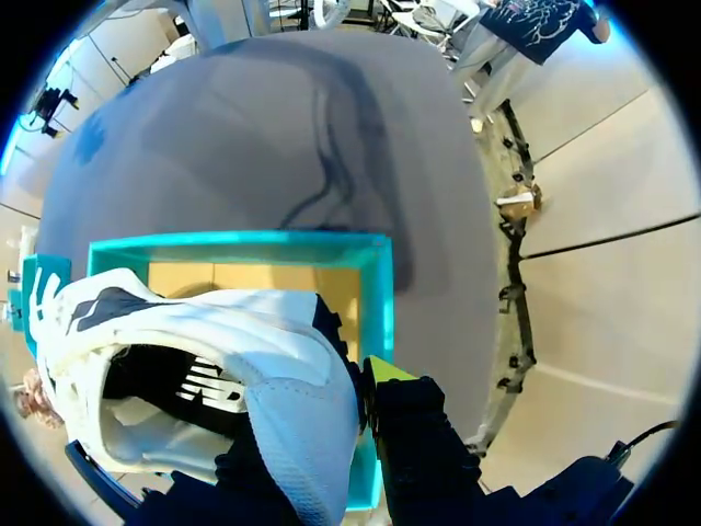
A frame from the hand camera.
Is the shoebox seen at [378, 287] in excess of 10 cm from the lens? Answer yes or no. Yes
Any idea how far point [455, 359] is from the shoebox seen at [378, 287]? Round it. Approximately 23 cm
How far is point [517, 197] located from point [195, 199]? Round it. Approximately 145 cm
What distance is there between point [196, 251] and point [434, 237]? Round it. Approximately 32 cm
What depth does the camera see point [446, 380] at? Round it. Approximately 31 cm
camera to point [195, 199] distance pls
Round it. Approximately 31 cm
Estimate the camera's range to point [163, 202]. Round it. Approximately 30 cm
